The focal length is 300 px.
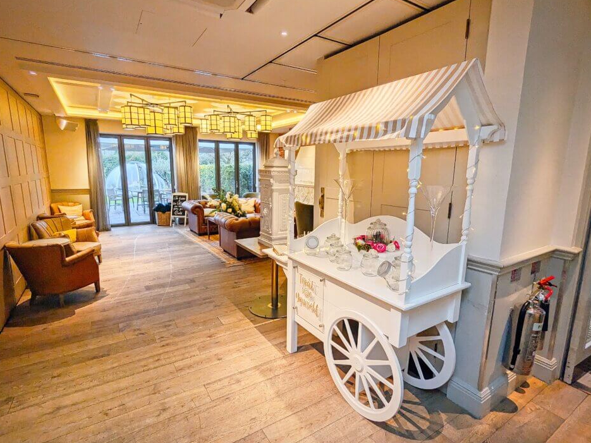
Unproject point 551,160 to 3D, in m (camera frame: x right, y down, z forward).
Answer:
(1.74, -0.42, 2.06)

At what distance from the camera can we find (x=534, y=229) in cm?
210

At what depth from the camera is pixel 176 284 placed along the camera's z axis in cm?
420

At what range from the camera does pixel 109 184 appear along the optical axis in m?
8.13

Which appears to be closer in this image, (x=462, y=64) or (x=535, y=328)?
(x=462, y=64)

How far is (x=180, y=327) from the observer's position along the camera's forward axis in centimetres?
309

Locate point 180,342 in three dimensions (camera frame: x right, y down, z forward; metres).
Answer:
(-1.08, 1.14, 2.82)

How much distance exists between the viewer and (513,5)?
171 cm

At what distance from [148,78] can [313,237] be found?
10.1ft

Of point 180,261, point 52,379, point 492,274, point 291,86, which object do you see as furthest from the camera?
point 180,261

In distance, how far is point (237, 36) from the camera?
104 inches

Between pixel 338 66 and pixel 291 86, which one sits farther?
pixel 291 86

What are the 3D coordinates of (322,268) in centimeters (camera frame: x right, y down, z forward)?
(19, 34, 215)

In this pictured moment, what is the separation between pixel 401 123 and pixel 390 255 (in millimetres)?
1076

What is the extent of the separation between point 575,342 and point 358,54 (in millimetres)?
2929

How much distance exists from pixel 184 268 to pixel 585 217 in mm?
4762

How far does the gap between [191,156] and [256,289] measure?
6157 mm

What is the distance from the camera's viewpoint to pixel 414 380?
89.0 inches

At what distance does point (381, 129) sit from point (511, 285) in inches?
56.8

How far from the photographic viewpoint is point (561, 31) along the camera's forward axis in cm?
185

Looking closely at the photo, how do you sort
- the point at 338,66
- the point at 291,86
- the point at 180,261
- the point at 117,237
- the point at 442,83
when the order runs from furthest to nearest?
1. the point at 117,237
2. the point at 180,261
3. the point at 291,86
4. the point at 338,66
5. the point at 442,83

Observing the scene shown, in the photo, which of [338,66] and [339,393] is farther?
[338,66]

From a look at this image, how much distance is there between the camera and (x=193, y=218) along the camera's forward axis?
737cm
